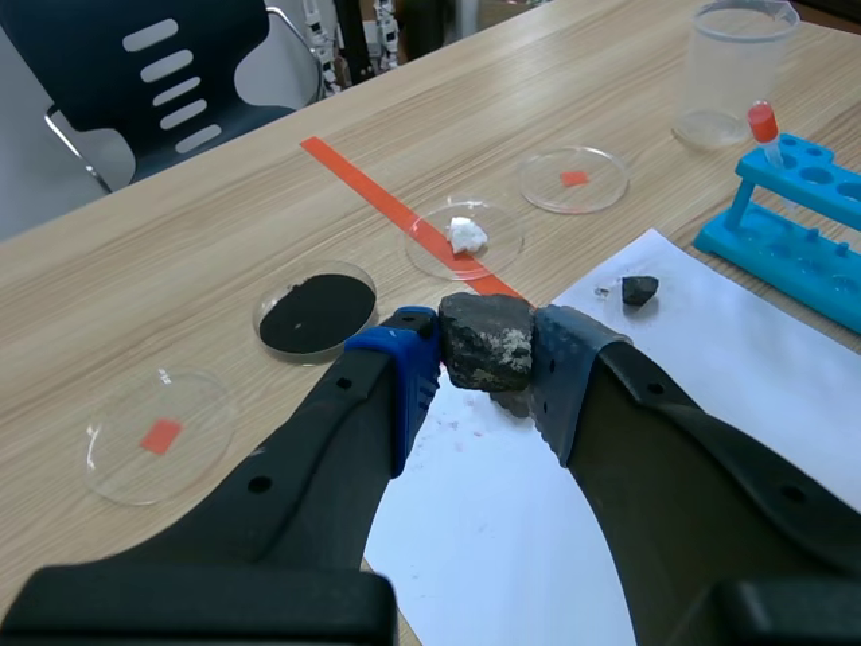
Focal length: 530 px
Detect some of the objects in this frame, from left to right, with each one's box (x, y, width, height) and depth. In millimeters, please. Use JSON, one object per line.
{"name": "black chair", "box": [0, 0, 323, 192], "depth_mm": 965}
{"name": "clear petri dish", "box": [85, 369, 150, 136], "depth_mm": 319}
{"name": "orange tape strip", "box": [140, 419, 43, 36], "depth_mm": 318}
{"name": "petri dish with black powder", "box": [253, 261, 124, 104], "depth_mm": 365}
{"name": "orange tape strip", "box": [301, 137, 221, 160], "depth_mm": 406}
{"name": "white paper sheet", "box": [366, 231, 495, 415], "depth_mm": 262}
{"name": "clear petri dish", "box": [405, 198, 118, 82], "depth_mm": 397}
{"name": "white chunk", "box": [447, 217, 41, 37], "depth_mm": 388}
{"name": "clear petri dish", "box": [518, 147, 112, 67], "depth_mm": 440}
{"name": "orange tape strip", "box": [560, 171, 29, 16], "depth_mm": 441}
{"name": "clear plastic cup", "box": [673, 0, 126, 148], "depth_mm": 386}
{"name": "blue test tube rack", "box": [694, 133, 167, 199], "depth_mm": 333}
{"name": "test tube with red cap", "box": [748, 101, 47, 113], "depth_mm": 278}

